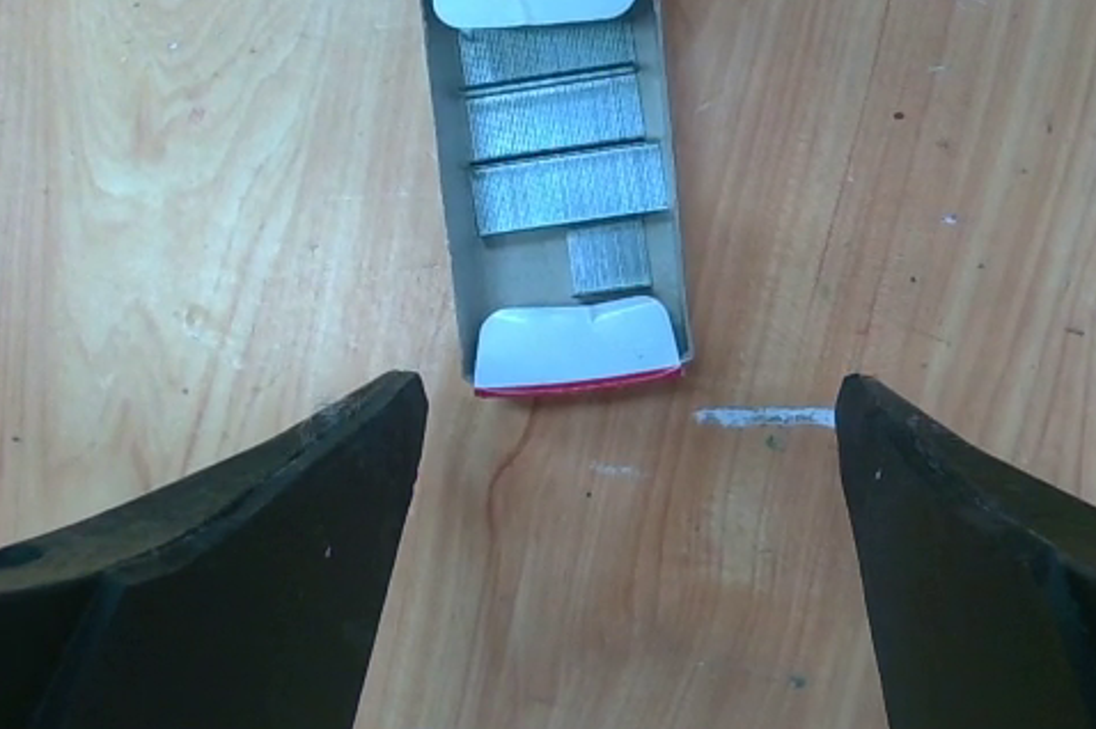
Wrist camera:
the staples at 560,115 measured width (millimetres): 12
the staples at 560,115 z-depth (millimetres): 157
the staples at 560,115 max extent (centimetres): 3.0
